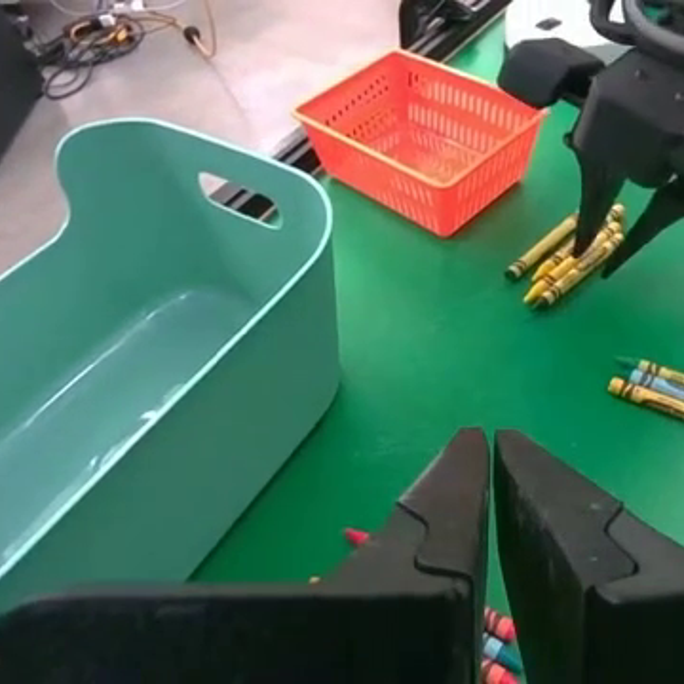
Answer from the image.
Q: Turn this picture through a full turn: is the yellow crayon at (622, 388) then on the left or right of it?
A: right
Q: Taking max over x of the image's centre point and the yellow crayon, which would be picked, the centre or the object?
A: the object
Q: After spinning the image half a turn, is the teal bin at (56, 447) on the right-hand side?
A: yes
